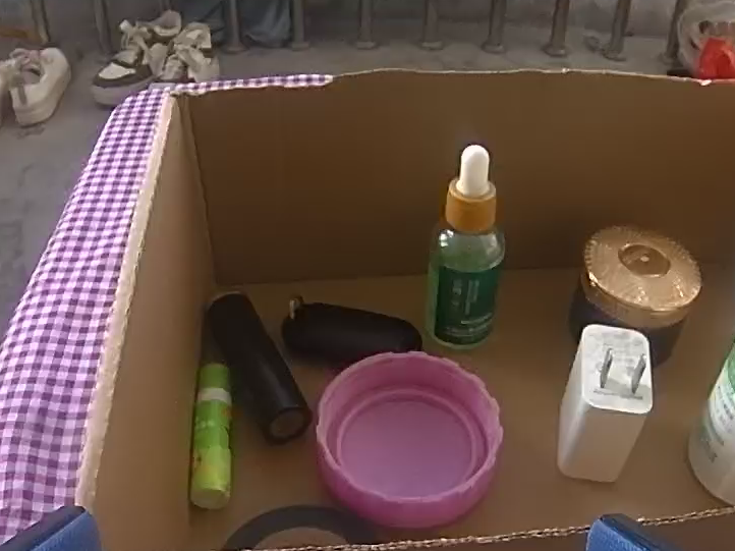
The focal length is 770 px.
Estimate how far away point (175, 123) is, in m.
0.302
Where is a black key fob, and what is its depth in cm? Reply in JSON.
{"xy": [349, 332], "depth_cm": 34.8}
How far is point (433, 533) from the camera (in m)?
0.292
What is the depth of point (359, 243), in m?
0.368
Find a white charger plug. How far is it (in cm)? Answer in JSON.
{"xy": [604, 417], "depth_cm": 27.9}
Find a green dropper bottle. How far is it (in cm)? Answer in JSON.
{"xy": [466, 269], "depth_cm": 32.6}
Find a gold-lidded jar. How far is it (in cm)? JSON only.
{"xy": [639, 289], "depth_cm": 32.1}
